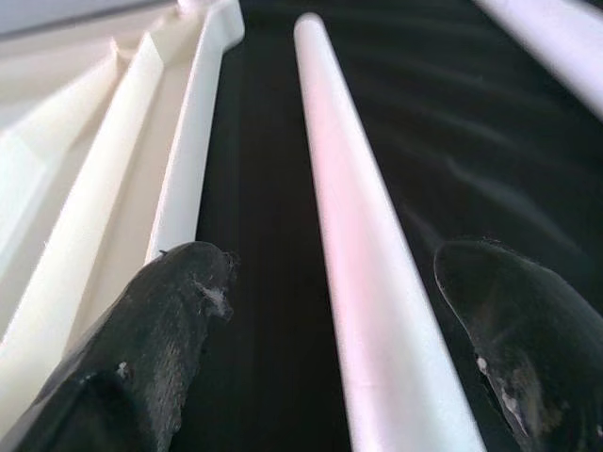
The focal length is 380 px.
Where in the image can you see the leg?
[349,206]

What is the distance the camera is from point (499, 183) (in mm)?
205

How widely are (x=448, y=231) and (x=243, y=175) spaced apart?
0.405 ft

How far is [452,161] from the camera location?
22.0 centimetres

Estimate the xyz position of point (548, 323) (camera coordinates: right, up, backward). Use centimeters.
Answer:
(4.3, -1.8, -6.5)

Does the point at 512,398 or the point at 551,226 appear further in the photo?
the point at 551,226

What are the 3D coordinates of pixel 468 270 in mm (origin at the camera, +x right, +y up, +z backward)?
(38, -11, -87)

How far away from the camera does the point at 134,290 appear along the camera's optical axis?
0.072 meters

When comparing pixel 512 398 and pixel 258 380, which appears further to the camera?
pixel 258 380

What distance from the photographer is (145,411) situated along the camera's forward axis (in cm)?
6.1

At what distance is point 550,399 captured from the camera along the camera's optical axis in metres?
0.062

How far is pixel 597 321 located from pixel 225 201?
0.619 feet

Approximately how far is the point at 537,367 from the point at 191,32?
1.057 feet

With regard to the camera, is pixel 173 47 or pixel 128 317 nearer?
pixel 128 317

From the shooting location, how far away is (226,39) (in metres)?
0.336

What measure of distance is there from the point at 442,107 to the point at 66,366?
251 mm

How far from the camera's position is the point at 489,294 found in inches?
3.09

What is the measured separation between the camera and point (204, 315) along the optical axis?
8.4 centimetres
